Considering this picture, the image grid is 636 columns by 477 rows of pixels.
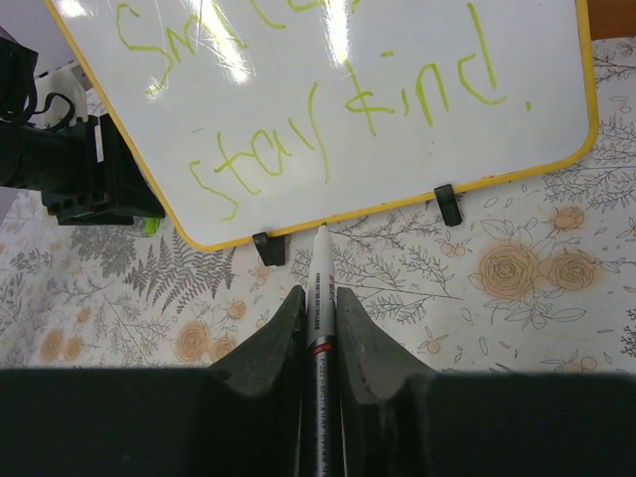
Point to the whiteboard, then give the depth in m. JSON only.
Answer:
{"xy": [338, 99], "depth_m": 0.307}

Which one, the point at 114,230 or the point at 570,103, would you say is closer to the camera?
the point at 570,103

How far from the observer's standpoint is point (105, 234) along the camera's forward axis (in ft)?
1.771

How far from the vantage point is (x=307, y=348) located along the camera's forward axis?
0.369 feet

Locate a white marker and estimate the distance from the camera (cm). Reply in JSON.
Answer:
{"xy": [321, 268], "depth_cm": 14.6}

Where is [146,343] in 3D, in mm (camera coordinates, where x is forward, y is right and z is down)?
(438, -174, 107)

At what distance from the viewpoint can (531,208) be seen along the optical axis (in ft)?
1.036

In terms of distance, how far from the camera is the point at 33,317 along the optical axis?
1.783 feet

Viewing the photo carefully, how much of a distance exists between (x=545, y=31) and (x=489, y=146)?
7.5cm

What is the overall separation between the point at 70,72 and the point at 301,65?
0.263m

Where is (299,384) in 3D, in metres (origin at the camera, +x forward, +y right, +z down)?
(0.102, -0.004, 0.035)

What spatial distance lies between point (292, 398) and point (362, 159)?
262mm

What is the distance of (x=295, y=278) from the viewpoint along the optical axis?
1.272ft

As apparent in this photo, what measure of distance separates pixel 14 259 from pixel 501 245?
0.644 m

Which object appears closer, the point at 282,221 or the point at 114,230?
the point at 282,221

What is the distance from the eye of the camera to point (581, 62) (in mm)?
255

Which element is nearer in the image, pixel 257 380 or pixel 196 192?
pixel 257 380

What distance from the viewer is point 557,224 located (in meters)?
0.303

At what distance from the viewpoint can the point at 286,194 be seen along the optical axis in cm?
35.6
